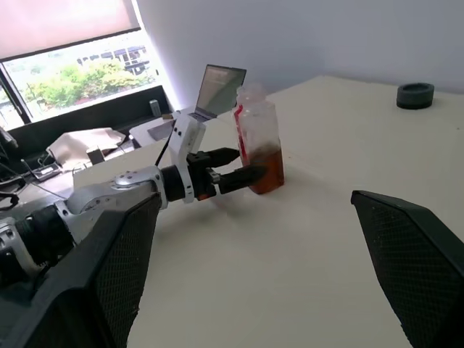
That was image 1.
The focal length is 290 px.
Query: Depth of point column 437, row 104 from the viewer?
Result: 21.9in
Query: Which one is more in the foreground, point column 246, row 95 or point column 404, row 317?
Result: point column 404, row 317
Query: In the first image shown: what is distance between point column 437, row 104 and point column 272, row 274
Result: 20.1in
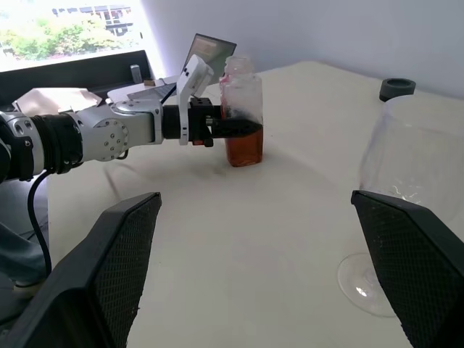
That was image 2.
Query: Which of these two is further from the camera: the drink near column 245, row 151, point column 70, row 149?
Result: the drink near column 245, row 151
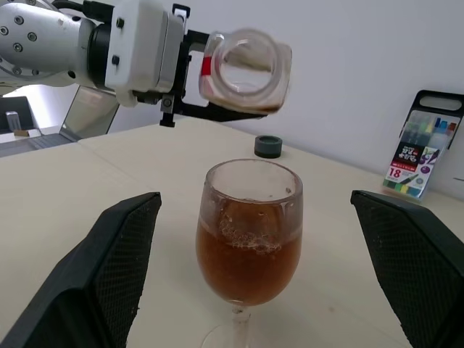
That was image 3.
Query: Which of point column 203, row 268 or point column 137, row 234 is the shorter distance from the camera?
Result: point column 137, row 234
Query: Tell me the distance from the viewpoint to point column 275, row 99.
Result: 6.6in
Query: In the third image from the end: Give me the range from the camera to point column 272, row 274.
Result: 12.2in
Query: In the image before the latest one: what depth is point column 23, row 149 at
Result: 11.3in
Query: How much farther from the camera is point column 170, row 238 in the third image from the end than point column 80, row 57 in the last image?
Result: 7.9in
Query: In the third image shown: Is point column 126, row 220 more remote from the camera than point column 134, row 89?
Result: no
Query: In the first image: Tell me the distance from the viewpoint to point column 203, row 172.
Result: 15.6in
